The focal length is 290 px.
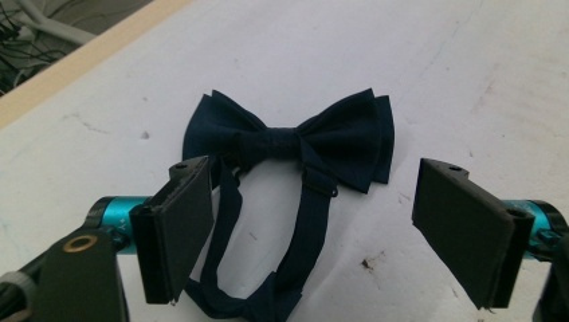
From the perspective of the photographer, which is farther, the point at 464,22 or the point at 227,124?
the point at 464,22

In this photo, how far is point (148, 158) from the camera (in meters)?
0.183

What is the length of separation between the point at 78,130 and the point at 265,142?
14.0 cm

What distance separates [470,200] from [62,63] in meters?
0.339

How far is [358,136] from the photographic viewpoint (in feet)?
0.497

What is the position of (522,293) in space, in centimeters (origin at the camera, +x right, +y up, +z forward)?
(10.3, -5.7, 12.5)

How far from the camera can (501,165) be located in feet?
0.512

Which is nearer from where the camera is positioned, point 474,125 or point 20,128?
point 474,125

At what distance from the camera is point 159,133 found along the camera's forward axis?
0.631 feet

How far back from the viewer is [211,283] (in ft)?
0.443

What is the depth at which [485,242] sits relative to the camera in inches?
2.73

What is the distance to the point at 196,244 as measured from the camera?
0.086 meters

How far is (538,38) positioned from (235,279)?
0.250m

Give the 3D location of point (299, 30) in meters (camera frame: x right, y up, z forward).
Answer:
(0.012, 0.103, 0.228)

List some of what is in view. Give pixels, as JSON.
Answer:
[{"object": "dark navy bow tie", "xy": [295, 141]}]

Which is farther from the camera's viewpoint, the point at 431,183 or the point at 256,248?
the point at 256,248

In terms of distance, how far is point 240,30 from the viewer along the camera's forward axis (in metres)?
0.236

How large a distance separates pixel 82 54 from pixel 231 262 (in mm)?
259
